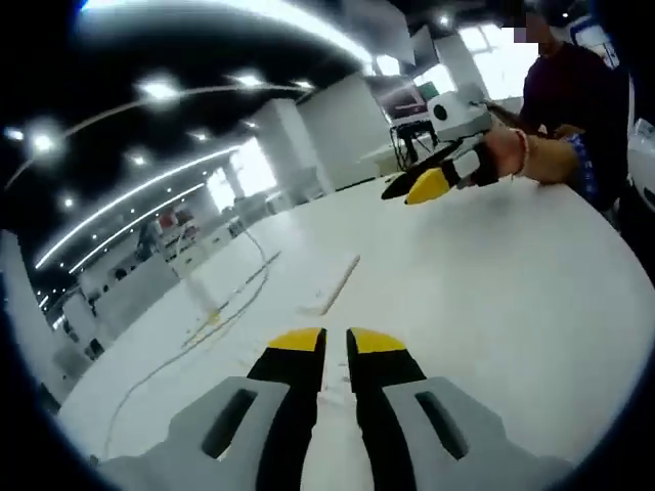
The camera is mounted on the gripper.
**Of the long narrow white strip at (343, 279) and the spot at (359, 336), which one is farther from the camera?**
the long narrow white strip at (343, 279)

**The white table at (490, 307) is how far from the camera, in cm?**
about 12.8 cm

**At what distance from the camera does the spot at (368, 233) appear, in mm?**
about 366 mm

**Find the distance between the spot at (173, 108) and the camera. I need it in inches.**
about 84.5 in

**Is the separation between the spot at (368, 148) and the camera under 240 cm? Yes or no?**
no

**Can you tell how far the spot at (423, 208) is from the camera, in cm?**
about 35.8 cm

